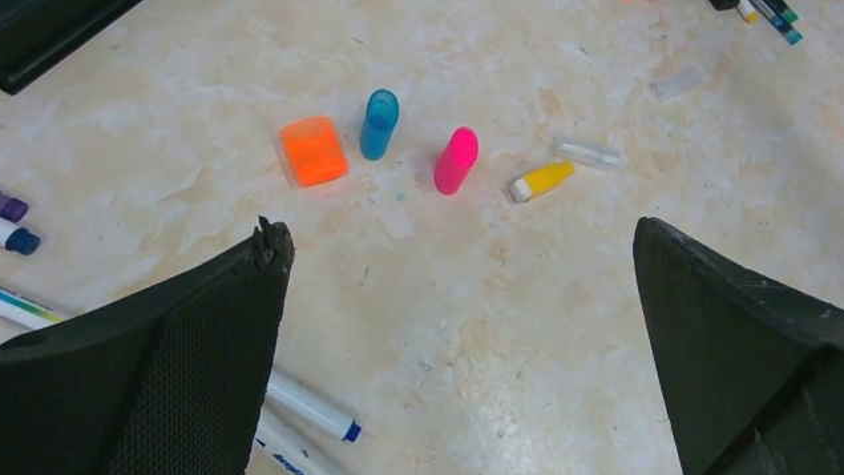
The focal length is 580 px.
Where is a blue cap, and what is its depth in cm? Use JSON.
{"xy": [24, 241], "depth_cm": 23.6}
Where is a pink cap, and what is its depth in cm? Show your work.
Pixel: (459, 155)
Endpoints: (438, 190), (474, 132)
Span in the image = sqrt((474 - 438)**2 + (190 - 132)**2) = 68 px
Actual span ~ 3.7 cm
Distance from the camera = focal length * actual span / span in the image = 580 * 3.7 / 68 = 31.6 cm
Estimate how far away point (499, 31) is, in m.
0.388
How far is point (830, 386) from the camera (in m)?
0.068
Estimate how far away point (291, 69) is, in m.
0.324
